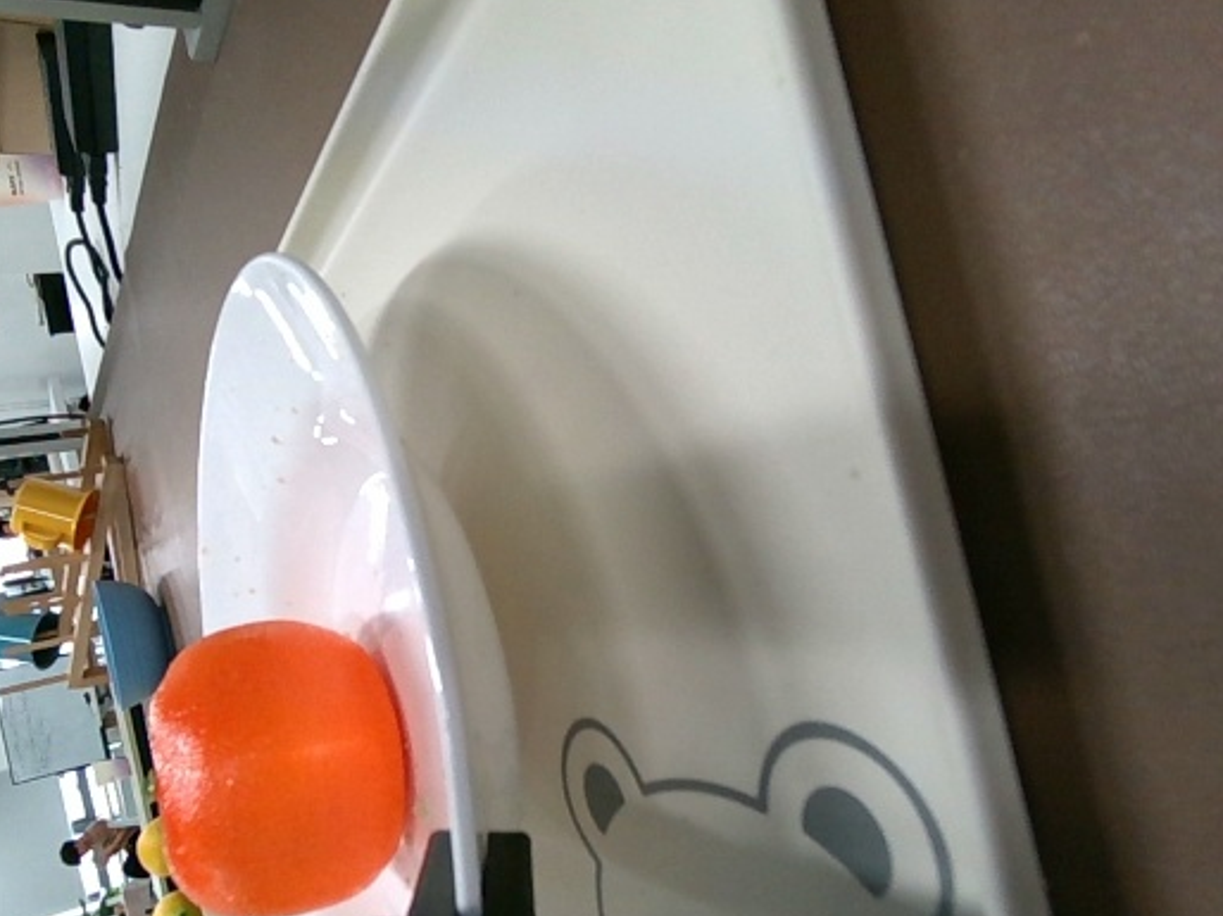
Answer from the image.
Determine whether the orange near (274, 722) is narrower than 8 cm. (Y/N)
Y.
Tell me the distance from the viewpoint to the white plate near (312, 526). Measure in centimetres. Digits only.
26.6
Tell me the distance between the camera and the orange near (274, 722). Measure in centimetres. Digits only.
20.5
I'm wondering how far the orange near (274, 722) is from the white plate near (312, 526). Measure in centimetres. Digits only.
7.7
